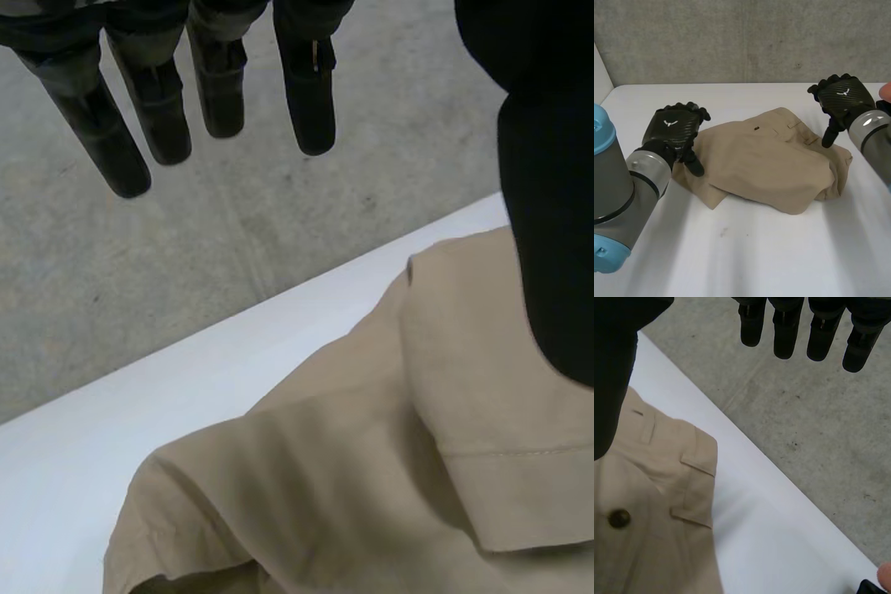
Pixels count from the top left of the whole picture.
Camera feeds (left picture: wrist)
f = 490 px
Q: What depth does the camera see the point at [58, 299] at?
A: 64.1 cm
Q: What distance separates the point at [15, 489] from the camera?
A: 46.5 cm
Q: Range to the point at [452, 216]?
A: 79.2 cm
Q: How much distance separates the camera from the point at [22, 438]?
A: 56.1 cm
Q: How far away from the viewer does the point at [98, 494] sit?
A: 41.3 cm
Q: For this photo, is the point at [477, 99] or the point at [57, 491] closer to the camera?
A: the point at [57, 491]
